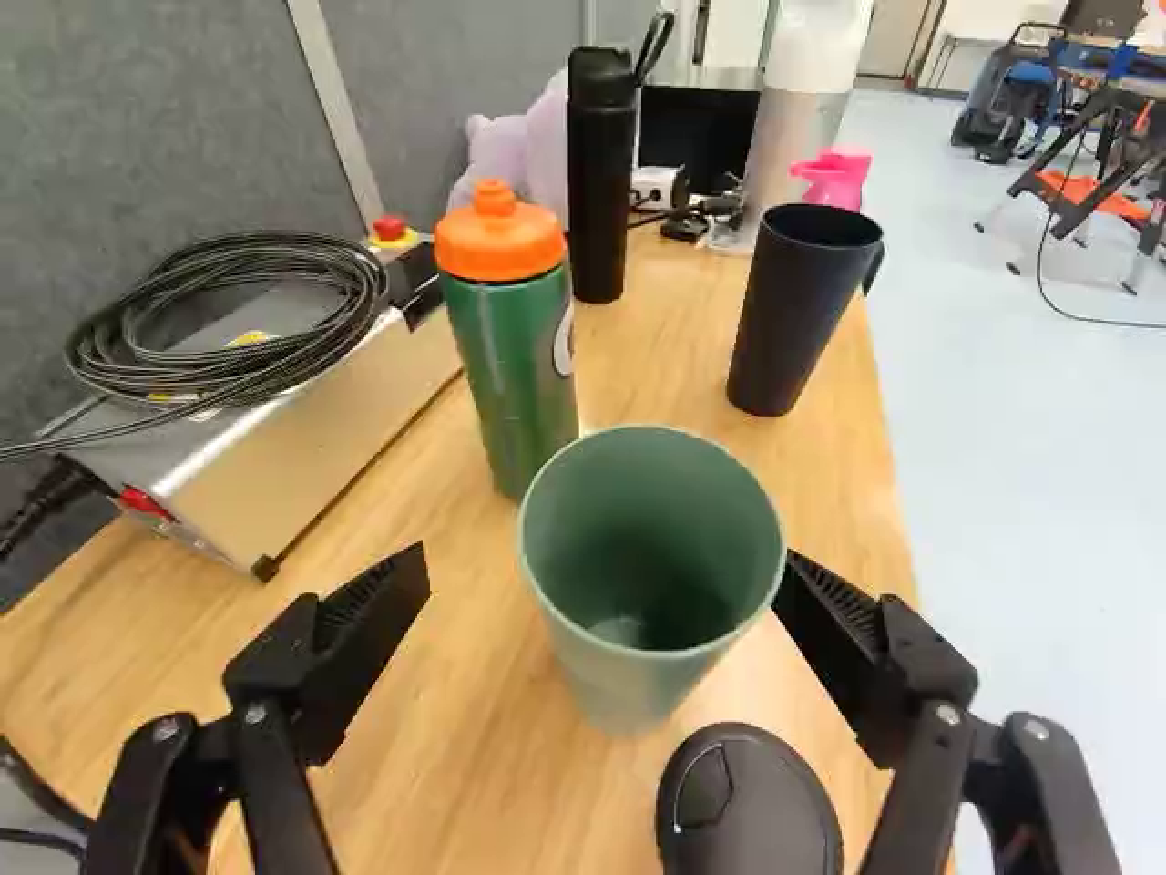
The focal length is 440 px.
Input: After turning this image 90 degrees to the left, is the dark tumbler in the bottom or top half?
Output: top
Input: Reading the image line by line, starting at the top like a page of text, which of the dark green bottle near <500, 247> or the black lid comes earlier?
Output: the black lid
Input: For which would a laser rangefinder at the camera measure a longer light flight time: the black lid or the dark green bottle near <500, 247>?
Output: the black lid
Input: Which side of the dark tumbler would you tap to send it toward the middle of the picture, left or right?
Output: right
